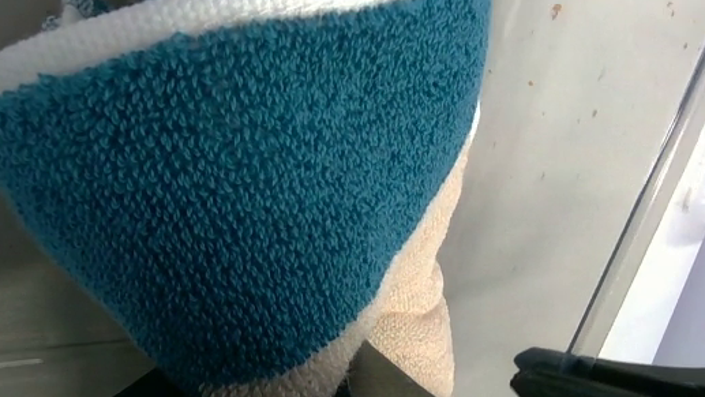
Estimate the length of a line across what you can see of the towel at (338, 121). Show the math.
Actual size ~ 7.2 cm
Opposite edges: (104, 303), (489, 5)
Size in the image = sqrt((489 - 104)**2 + (303 - 5)**2) = 487 px
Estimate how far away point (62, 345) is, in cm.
16.8
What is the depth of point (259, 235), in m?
0.068
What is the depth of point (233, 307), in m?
0.071
